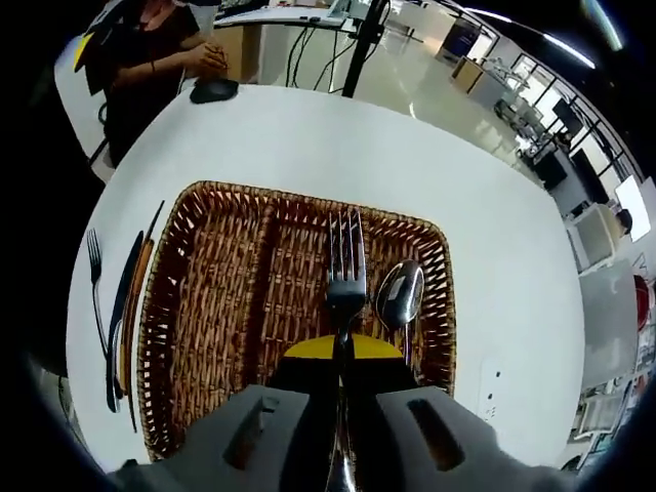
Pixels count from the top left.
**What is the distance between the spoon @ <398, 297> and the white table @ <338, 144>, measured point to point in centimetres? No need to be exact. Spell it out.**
Twenty-three centimetres.

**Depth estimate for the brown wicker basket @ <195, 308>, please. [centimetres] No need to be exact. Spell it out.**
Sixteen centimetres.

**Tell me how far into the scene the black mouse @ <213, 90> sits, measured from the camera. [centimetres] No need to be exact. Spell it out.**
Twenty-eight centimetres.

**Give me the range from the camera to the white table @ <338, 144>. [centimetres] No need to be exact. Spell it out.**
Twenty-nine centimetres.

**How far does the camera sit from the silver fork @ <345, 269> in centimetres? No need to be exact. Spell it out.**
Fourteen centimetres.

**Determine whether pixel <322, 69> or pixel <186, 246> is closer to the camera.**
Pixel <186, 246>.

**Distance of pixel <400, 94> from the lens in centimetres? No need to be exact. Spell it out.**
Two hundred thirty-two centimetres.

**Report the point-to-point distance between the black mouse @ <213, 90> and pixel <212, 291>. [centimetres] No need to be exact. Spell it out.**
Thirty-six centimetres.

